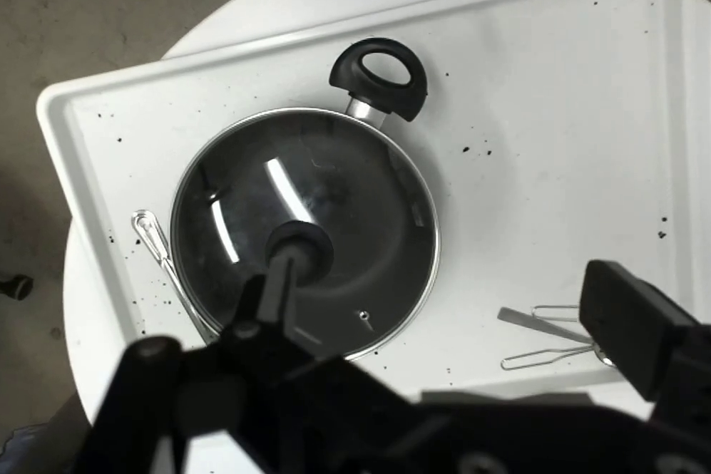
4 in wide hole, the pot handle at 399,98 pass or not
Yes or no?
yes
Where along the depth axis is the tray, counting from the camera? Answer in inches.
20.3 in
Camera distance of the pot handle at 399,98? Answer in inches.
17.2 in
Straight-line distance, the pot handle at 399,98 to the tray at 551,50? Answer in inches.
7.5 in
